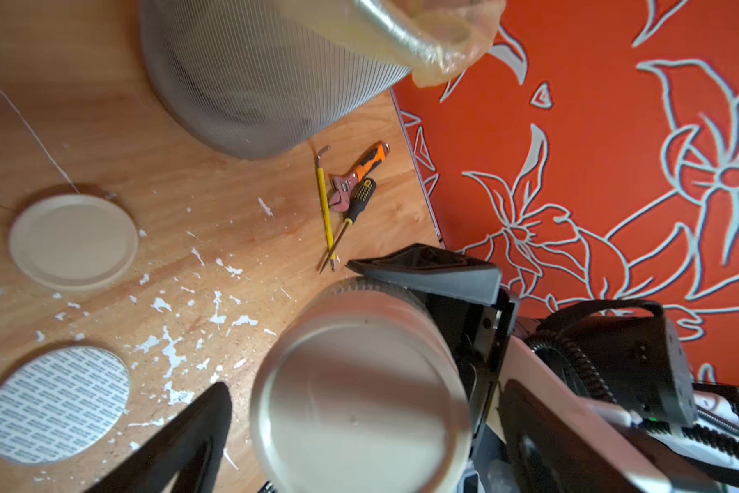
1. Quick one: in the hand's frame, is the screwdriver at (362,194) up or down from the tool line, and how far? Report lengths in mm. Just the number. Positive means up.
-66
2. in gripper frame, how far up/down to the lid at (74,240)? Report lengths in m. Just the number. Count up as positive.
-0.024
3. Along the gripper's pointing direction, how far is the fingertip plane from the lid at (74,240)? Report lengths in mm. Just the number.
156
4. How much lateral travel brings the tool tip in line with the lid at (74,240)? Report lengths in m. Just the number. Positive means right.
-0.256
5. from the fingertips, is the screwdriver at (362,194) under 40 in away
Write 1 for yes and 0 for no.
1
